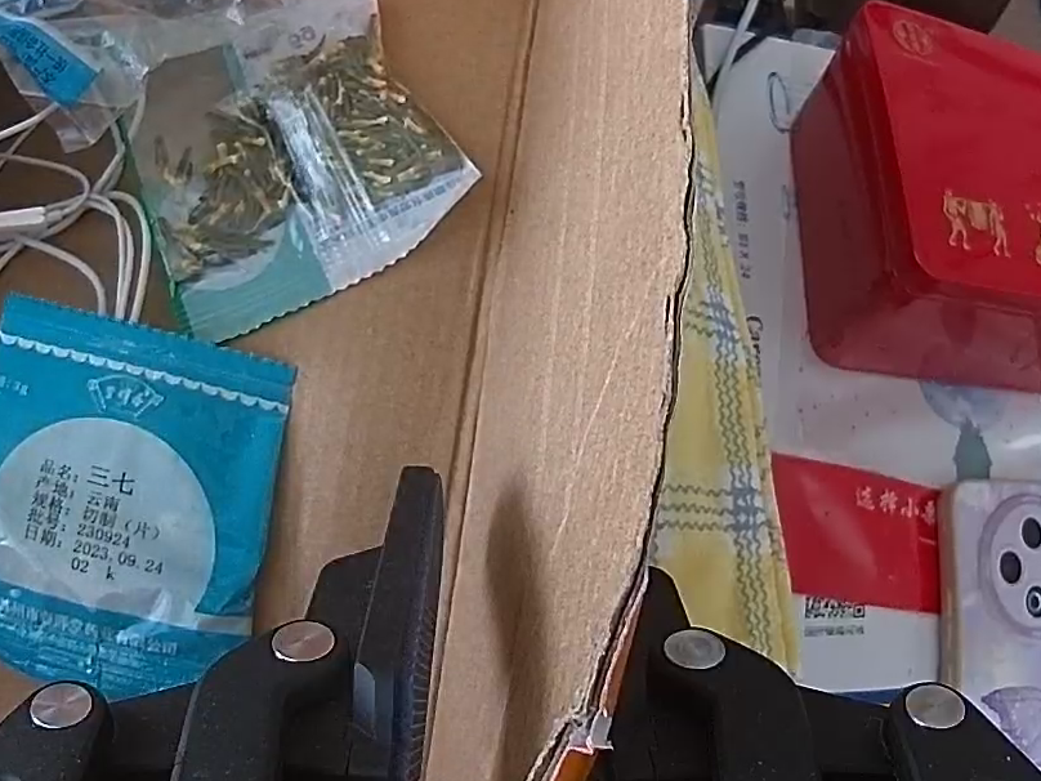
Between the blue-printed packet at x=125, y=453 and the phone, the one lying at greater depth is the phone.
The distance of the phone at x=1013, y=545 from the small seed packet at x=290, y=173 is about 269 millimeters.
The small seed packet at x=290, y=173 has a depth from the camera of 181 millimeters.
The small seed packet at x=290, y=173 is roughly 69 millimeters across.
